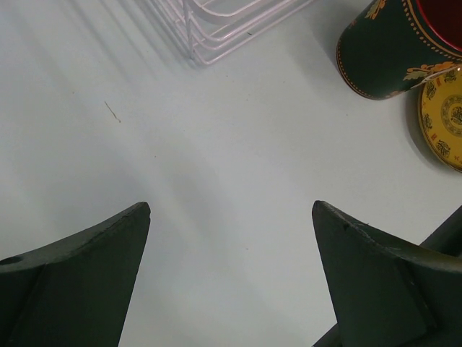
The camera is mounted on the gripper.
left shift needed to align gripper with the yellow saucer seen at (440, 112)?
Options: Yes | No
No
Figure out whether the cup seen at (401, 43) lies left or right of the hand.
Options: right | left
right
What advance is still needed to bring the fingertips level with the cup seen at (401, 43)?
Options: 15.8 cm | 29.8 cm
15.8 cm
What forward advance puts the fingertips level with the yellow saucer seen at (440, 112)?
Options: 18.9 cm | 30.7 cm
18.9 cm
